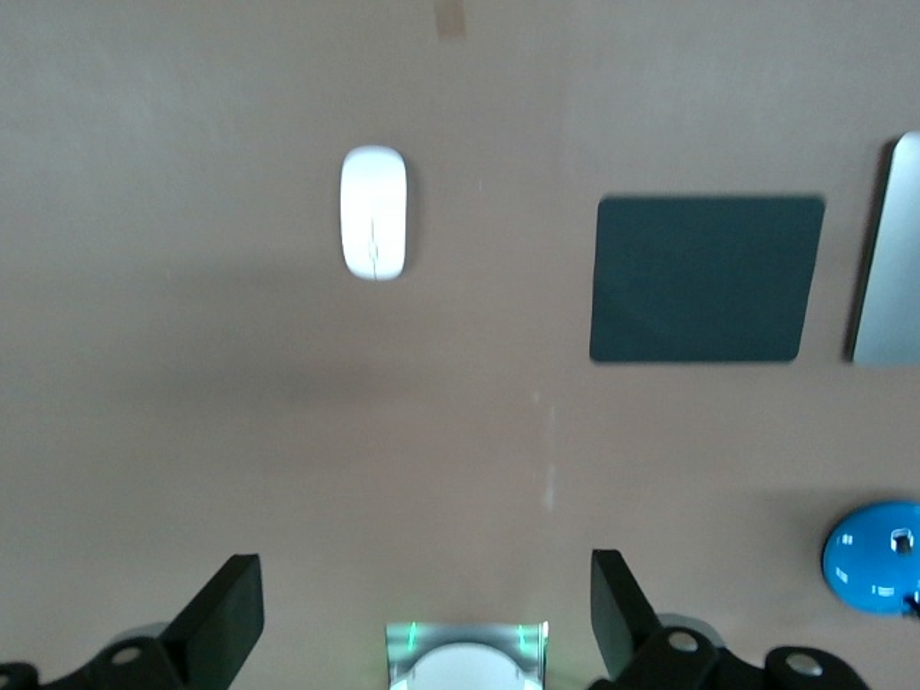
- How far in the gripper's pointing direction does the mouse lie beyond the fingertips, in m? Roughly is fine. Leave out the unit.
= 0.35
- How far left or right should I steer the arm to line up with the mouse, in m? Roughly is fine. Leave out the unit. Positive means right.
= -0.07
